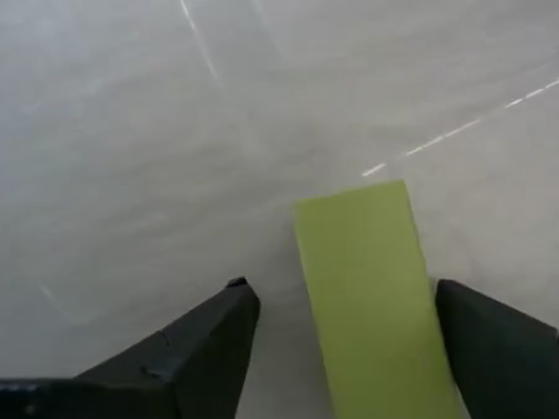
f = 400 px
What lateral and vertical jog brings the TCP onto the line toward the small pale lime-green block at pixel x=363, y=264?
right by 0.2 cm, then up by 1.6 cm
